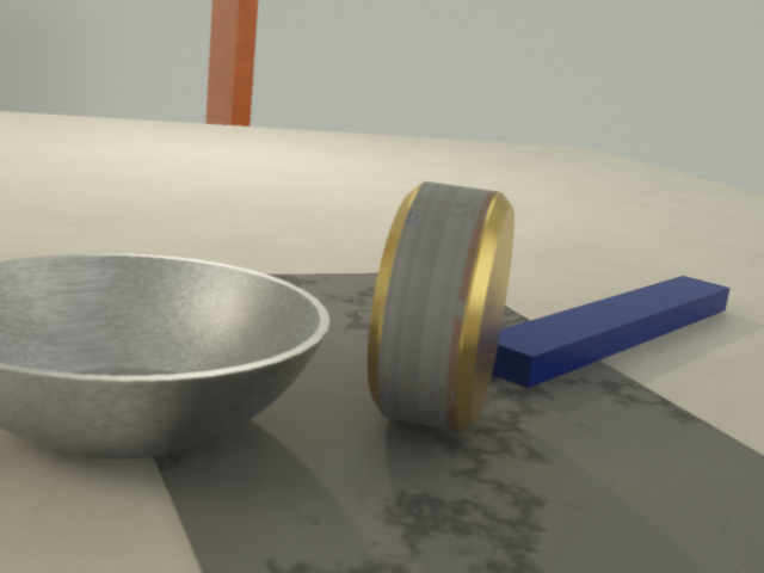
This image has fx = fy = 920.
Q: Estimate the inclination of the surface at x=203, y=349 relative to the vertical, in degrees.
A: 46
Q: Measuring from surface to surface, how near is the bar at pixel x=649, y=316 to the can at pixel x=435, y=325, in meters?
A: 0.02
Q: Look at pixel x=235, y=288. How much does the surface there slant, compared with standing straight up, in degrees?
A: 22
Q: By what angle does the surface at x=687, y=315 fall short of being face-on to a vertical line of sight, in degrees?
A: 90
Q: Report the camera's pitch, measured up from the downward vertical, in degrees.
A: 75
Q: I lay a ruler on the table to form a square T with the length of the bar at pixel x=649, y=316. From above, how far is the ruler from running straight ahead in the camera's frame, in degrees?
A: 48
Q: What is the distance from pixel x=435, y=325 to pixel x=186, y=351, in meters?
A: 0.11
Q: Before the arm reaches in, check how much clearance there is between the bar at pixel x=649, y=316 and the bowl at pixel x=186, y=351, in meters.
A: 0.09
